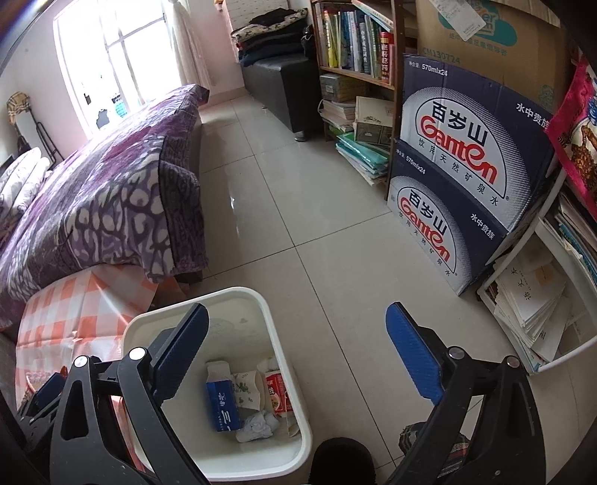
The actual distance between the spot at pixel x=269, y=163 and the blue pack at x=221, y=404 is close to 0.883 m.
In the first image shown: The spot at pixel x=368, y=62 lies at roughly 0.523 m from the camera.
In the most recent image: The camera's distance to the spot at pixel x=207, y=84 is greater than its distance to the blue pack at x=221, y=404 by 1.295 m.
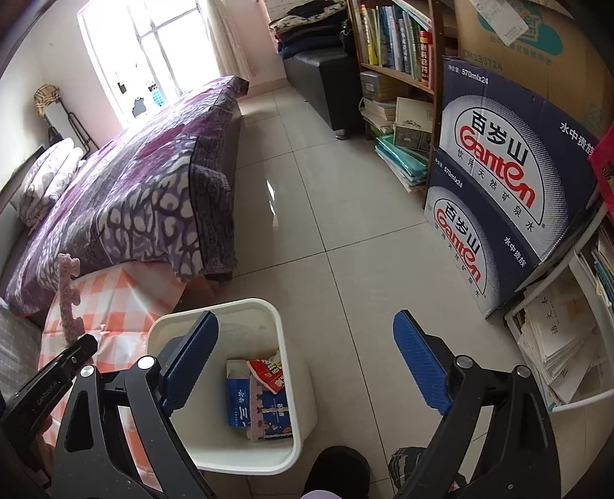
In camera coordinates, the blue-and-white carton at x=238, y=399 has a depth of 0.389 m.
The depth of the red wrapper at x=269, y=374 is 0.401 m.
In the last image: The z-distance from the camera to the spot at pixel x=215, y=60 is 1.498 m.
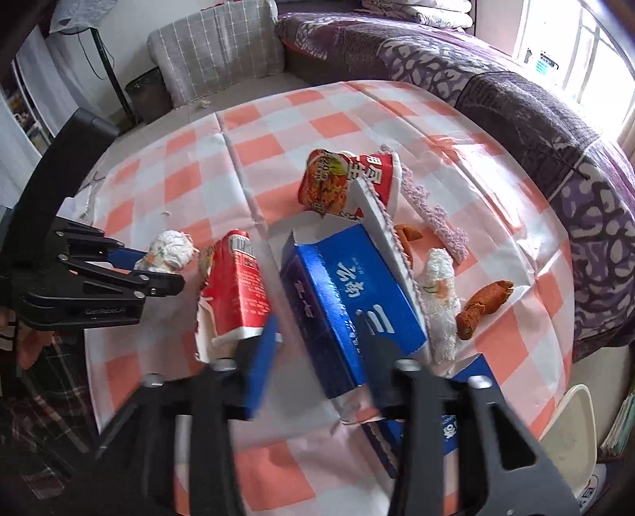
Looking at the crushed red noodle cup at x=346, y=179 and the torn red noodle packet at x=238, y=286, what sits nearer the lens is the torn red noodle packet.
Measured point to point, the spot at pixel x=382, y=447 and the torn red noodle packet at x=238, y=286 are 0.151 m apart.
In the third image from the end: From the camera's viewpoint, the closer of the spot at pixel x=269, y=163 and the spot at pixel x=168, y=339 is the spot at pixel x=168, y=339.
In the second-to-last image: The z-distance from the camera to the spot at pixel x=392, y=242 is 0.624 m.
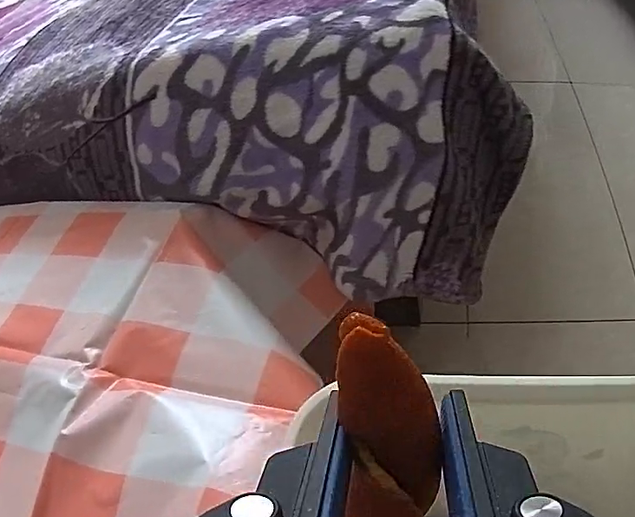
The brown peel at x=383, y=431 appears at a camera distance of 0.105 m.
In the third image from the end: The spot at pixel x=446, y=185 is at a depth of 0.478 m.
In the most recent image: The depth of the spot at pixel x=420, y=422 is 0.106 m.
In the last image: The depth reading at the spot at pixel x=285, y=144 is 0.420 m.
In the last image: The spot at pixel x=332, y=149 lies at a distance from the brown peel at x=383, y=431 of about 0.314 m.
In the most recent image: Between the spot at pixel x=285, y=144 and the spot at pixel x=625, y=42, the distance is 1.057 m.
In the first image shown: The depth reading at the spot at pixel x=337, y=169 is 0.849 m.
